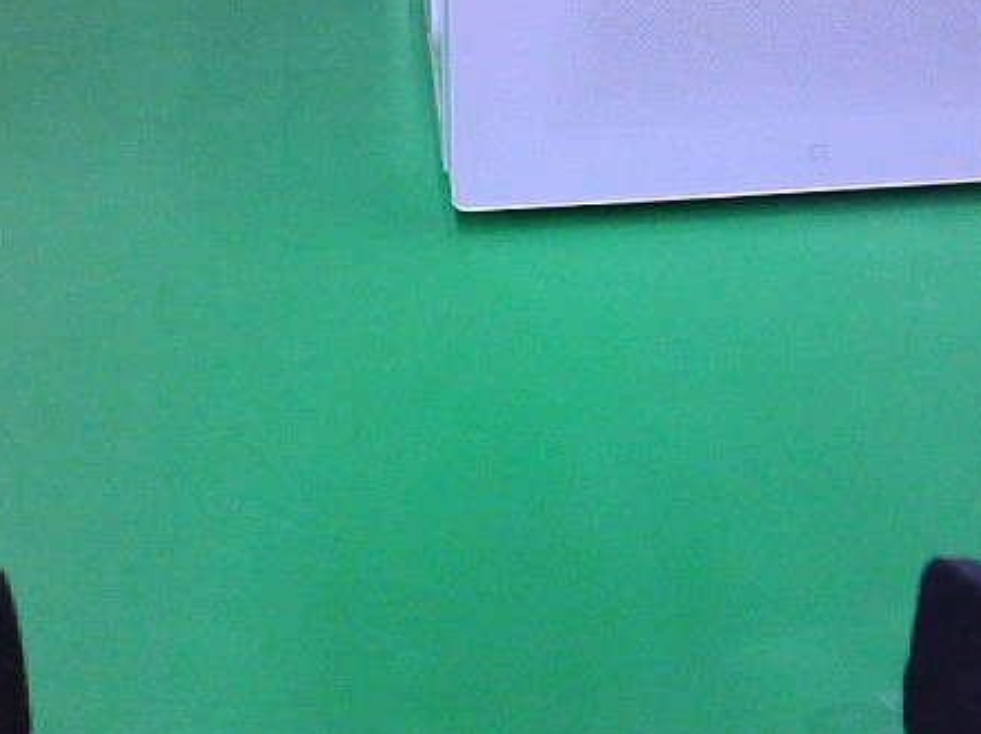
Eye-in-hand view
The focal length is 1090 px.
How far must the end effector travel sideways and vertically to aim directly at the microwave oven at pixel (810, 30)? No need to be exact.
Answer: 15cm to the right and 4cm up
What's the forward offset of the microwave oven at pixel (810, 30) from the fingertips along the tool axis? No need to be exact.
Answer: 39cm
